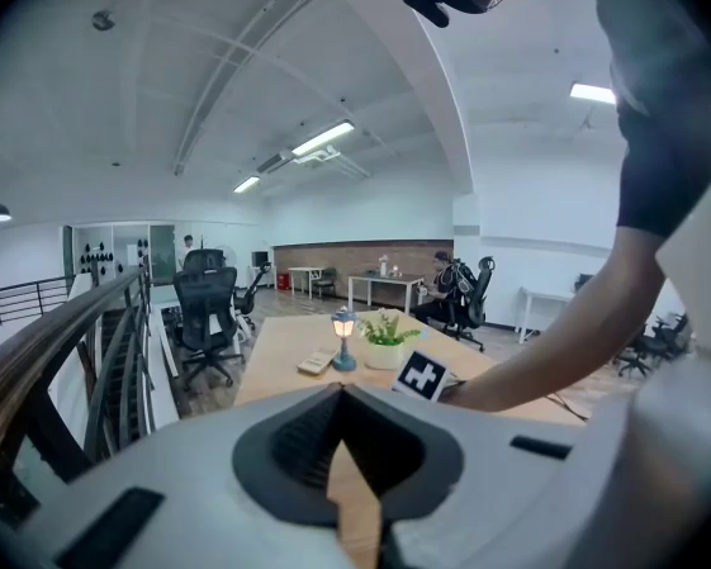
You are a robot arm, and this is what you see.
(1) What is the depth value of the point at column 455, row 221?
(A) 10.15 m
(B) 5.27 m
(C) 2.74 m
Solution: C
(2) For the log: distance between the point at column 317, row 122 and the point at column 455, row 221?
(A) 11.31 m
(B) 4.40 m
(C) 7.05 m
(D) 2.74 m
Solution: D
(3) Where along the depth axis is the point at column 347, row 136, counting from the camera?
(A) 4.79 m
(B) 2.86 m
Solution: B
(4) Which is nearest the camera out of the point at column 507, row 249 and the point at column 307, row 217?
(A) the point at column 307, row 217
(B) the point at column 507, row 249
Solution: B
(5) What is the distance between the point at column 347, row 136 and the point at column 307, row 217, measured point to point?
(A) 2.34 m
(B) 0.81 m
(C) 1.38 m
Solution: A
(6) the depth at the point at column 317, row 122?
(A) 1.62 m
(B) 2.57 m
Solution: B
